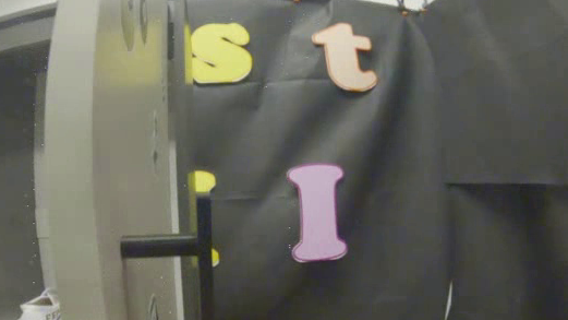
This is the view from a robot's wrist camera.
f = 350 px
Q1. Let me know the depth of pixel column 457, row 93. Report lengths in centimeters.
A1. about 97.9 centimeters

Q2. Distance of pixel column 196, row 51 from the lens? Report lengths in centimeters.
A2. about 99.0 centimeters

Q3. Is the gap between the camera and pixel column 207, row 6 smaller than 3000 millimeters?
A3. yes

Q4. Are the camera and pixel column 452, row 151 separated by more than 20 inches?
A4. yes

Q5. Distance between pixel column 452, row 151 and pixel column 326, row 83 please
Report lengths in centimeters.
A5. about 44.2 centimeters

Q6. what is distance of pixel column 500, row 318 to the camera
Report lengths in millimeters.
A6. about 710 millimeters

